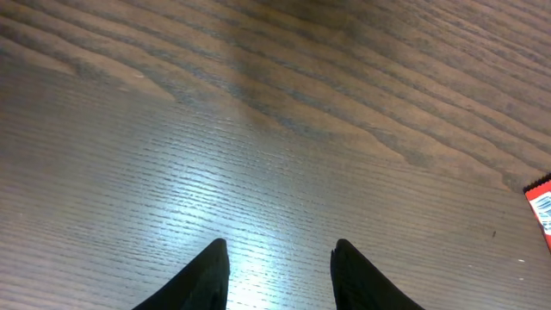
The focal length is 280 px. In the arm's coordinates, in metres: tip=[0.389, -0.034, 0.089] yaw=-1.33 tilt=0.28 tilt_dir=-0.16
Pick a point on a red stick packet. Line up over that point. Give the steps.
Red stick packet: at (538, 190)
Going straight down, the gripper lands at: (260, 175)
Error right in the picture ≈ 0.212 m
Error up in the picture ≈ -0.014 m
Picture right, in the arm's axes = (cos(yaw), sin(yaw)) = (cos(-1.33), sin(-1.33)) = (0.238, -0.971)
Picture up, in the arm's axes = (-sin(yaw), cos(yaw)) = (0.971, 0.238)
Move = error right × picture right + error up × picture up = 0.212 × (0.238, -0.971) + (-0.014) × (0.971, 0.238) = (0.037, -0.209) m
Goal = tip + move = (0.389, -0.034) + (0.037, -0.209) = (0.426, -0.243) m
Distance to move = √(0.037² + (-0.209)²) = 0.212 m
Lined up before moving (within 0.02 m)? 0.212 ≥ 0.02, so no
